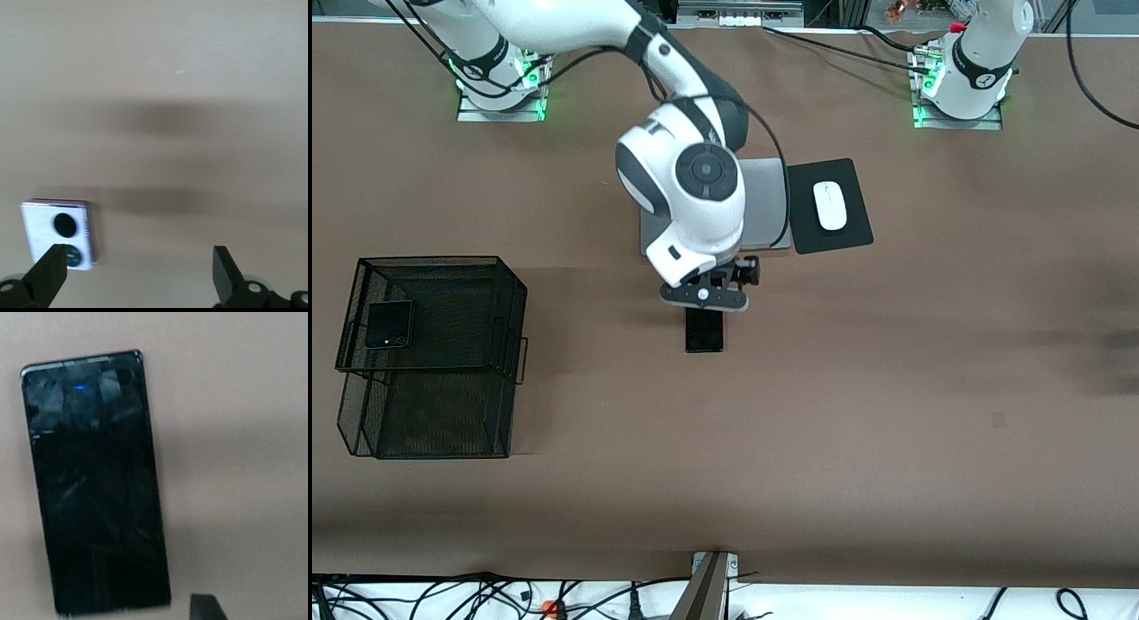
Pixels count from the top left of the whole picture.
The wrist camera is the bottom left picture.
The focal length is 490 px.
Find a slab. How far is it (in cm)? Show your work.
Position in the image: (95, 483)
Edge pixels: (79, 357), (114, 611)
Apparent span = √((114 - 79)² + (611 - 357)²) = 256 px
Real span ≈ 15.3 cm
Depth = focal length × real span / apparent span = 490 × 15.3 / 256 = 29.3 cm
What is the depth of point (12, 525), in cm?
29.8
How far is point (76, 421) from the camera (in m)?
0.280
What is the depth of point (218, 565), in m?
0.303
